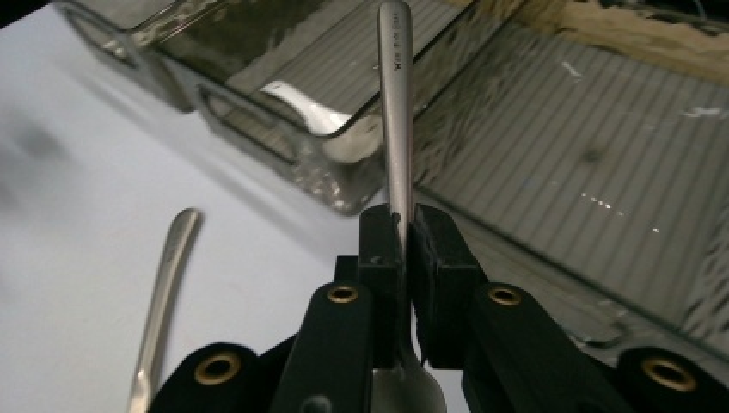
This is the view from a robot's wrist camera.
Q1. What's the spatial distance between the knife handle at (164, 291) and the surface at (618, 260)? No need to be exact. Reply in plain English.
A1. I get 26 cm.

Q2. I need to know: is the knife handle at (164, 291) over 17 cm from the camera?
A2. Yes.

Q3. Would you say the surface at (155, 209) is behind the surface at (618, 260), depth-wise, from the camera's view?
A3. Yes.

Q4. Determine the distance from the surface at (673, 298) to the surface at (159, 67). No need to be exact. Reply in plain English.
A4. approx 36 cm

